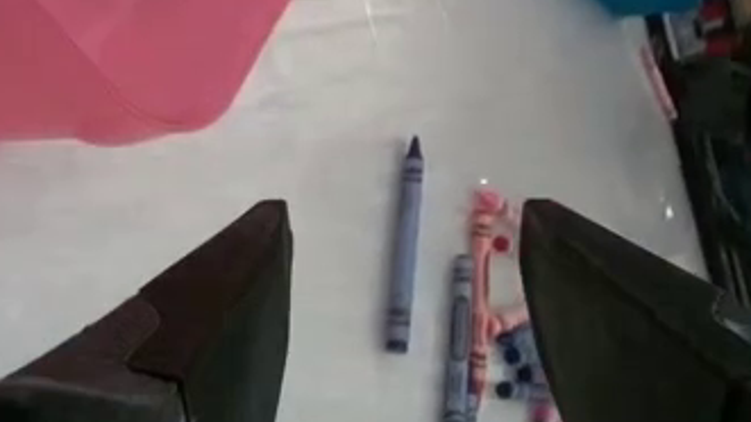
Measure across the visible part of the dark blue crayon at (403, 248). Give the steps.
Physical span ≈ 9.2 cm
Edge pixels: (395, 352), (413, 138)
Span in pixels = √((413 − 395)² + (352 − 138)²) = 215 px
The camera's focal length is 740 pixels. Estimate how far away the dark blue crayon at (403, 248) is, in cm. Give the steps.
Distance = focal length × physical span ÷ span in pixels = 740 × 9.2 ÷ 215 = 31.7 cm
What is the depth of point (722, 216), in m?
0.792
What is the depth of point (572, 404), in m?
0.087
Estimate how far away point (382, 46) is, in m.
0.334
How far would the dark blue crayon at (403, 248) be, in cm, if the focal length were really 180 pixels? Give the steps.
Distance = focal length × physical span ÷ span in pixels = 180 × 9.2 ÷ 215 = 7.7 cm
